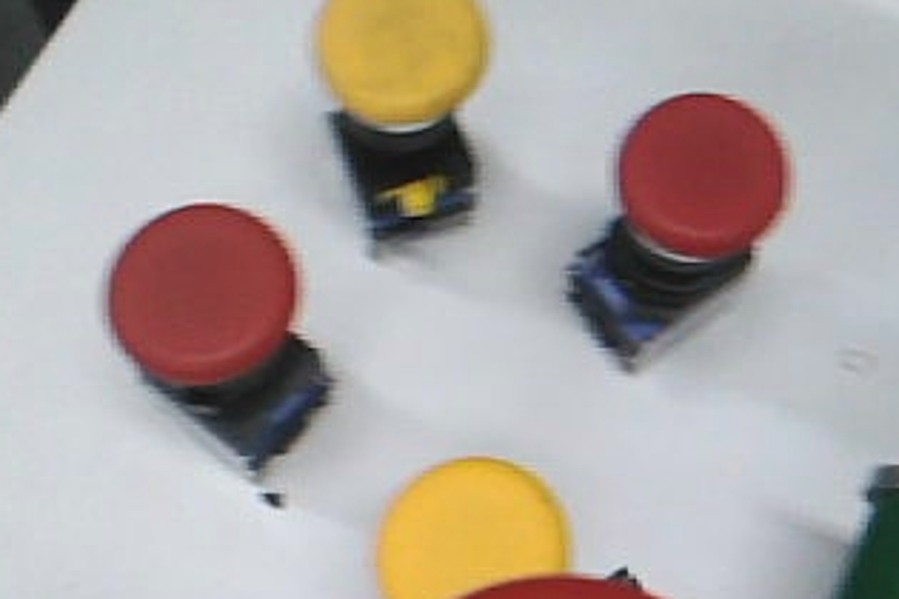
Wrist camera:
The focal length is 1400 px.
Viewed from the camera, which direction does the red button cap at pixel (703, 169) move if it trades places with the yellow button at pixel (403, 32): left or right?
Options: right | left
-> left
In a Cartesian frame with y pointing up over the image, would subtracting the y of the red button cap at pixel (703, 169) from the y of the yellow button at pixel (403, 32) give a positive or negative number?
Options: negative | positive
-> positive
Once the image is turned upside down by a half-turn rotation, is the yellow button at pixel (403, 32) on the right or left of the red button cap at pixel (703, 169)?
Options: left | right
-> right
